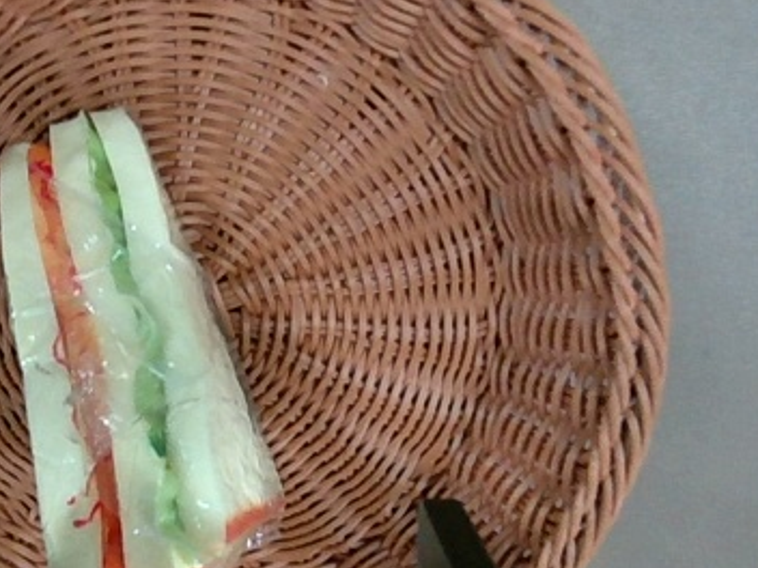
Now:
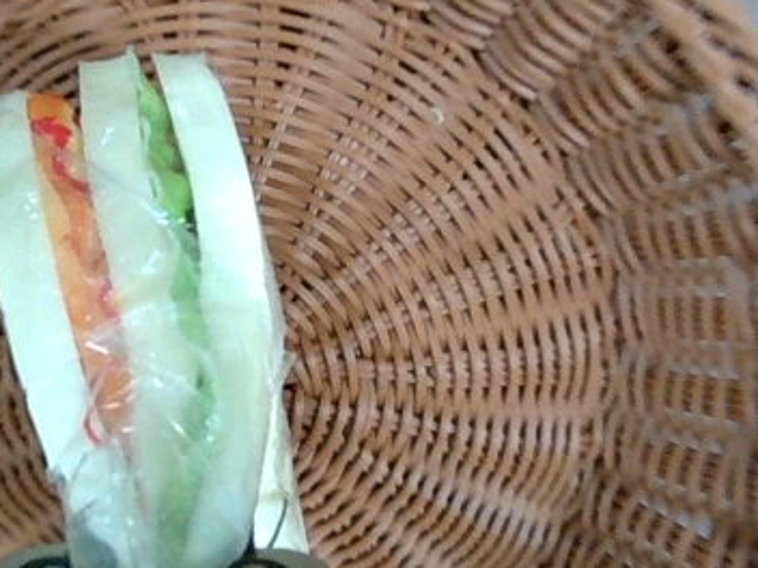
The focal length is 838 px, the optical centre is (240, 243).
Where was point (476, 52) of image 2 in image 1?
[348, 26]
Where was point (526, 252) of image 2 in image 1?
[409, 180]
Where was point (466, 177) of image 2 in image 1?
[352, 126]
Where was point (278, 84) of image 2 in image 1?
[195, 73]
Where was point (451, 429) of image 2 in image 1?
[368, 328]
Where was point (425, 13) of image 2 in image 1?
[303, 1]
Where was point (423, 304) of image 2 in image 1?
[330, 230]
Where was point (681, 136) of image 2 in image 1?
[496, 72]
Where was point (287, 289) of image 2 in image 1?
[227, 233]
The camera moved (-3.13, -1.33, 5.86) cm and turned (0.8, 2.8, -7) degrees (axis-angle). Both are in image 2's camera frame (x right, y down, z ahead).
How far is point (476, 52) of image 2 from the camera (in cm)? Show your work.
Match in image 1: (348, 26)
Lens distortion: small
Corrected for the turn = (348, 26) rotated by (-0.8, -2.8, 7) degrees = (331, 52)
Parallax in x = 331 - 476 = -145 px
Pixels from centre = 331 - 240 = 91 px
Depth = (focal length × move right - pixels from centre × move ahead) / parallax = (838 × (-3.13) - 91 × 5.86) / (-145) = (-2622.94 - 533.26) / (-145) = -3156.2 / (-145) = 21.8 cm
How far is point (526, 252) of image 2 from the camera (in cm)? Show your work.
Match in image 1: (409, 180)
Lens distortion: small
Corrected for the turn = (409, 180) rotated by (-0.8, -2.8, 7) degrees = (372, 211)
Parallax in x = 372 - 526 = -154 px
Pixels from centre = 372 - 240 = 132 px
Depth = (focal length × move right - pixels from centre × move ahead) / parallax = (838 × (-3.13) - 132 × 5.86) / (-154) = (-2622.94 - 773.52) / (-154) = -3396.46 / (-154) = 22.1 cm
